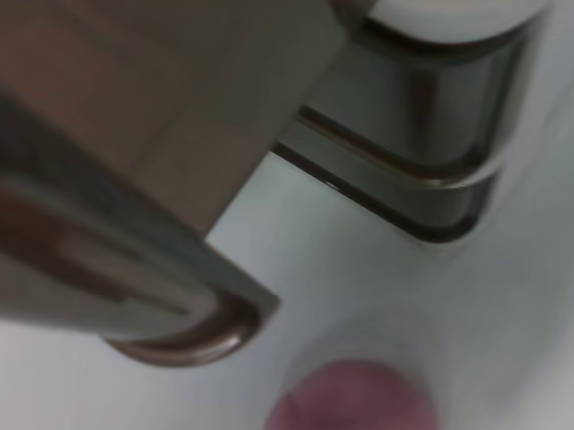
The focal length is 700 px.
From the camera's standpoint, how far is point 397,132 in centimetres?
18.8

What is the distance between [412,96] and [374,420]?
0.592 feet

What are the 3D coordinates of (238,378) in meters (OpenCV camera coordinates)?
(-0.022, 0.073, 0.315)

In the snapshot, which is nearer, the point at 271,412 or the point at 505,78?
the point at 505,78

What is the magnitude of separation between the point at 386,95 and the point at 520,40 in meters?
0.037

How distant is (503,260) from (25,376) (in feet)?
0.724

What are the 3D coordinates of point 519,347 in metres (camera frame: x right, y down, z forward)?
(0.097, 0.056, 0.304)

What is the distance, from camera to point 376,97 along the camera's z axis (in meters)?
0.170

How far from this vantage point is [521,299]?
0.306 m

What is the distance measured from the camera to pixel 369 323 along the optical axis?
31.1cm

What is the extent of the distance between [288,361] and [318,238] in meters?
0.056

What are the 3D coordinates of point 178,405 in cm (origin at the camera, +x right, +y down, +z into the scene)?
(-4.9, 8.5, 31.6)

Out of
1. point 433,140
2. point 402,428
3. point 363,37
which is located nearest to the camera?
point 363,37

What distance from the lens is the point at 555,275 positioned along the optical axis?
0.306m

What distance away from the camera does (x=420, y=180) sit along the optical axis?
0.684 feet

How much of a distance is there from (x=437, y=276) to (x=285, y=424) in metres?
0.092

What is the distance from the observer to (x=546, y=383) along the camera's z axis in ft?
0.987

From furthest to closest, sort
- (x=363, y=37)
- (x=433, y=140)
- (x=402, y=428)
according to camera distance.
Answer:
1. (x=402, y=428)
2. (x=433, y=140)
3. (x=363, y=37)

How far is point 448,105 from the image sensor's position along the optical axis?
0.160m

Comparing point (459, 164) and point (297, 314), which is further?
point (297, 314)

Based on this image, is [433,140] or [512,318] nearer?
[433,140]

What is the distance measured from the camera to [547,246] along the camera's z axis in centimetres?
30.8

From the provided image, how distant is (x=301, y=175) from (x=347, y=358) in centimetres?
8.4
